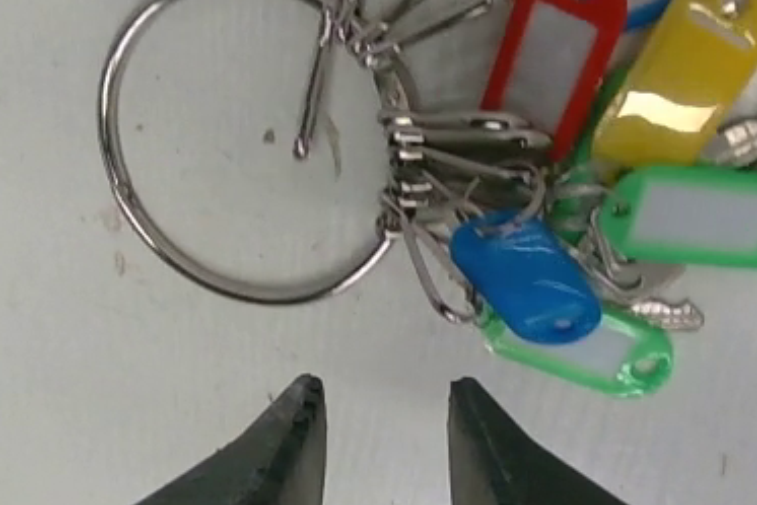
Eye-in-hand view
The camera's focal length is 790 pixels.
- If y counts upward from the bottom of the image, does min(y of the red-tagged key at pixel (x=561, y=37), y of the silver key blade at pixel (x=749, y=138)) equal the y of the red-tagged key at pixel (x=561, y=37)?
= no
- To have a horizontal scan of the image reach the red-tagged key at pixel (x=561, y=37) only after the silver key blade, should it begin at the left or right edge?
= right
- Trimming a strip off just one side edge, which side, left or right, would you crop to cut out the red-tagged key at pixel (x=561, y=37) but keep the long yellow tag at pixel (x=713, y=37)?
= left
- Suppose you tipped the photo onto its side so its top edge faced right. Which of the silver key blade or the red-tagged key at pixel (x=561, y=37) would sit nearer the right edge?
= the red-tagged key
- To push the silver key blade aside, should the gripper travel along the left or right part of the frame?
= right
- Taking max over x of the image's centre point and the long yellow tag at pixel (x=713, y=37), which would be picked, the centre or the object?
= the object
